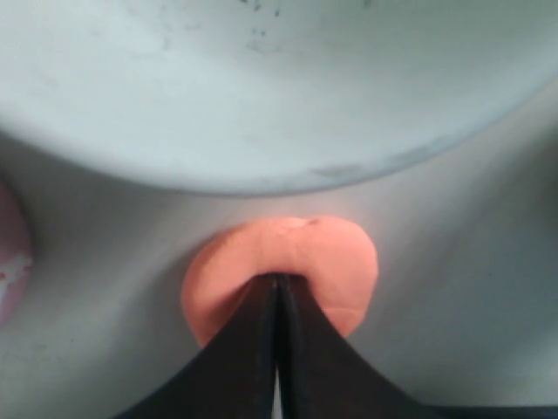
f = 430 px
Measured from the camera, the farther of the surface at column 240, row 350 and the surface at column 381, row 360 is the surface at column 381, row 360.
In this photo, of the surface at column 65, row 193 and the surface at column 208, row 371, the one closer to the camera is the surface at column 208, row 371.
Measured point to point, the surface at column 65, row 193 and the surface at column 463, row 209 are 101 mm apart.
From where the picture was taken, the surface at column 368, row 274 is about 114 mm away.
